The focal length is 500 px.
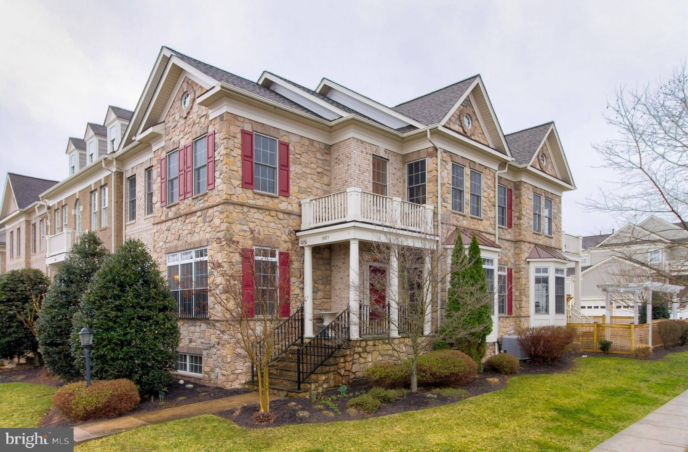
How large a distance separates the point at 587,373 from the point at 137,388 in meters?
11.6

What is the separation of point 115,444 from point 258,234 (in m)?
6.09

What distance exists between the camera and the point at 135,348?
10469 millimetres

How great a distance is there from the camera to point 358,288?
11531 mm

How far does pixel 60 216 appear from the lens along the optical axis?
2364cm

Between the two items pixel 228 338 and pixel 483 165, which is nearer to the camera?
pixel 228 338

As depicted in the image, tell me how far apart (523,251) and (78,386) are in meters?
16.0

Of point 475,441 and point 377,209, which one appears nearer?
point 475,441

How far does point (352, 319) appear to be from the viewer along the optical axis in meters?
12.5

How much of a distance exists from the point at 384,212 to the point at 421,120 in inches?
172

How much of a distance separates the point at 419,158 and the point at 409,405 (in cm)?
813

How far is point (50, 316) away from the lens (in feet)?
40.2

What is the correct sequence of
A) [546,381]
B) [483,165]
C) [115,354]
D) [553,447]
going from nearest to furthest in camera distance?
[553,447], [115,354], [546,381], [483,165]

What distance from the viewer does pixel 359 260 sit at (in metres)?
13.9

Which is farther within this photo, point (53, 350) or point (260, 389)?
point (53, 350)

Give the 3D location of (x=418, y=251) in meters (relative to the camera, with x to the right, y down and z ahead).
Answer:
(1.73, 0.60, 11.67)

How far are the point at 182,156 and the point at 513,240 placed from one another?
12.8 meters

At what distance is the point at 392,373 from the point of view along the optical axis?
36.5ft

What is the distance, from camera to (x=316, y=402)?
33.1 ft

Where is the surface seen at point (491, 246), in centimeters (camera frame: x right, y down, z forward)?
(477, 67, 1606)

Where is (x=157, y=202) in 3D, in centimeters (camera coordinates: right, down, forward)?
(-581, -72, 1552)

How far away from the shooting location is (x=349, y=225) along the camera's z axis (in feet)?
40.2

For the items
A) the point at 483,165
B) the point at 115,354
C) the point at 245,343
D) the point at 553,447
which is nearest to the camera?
the point at 553,447
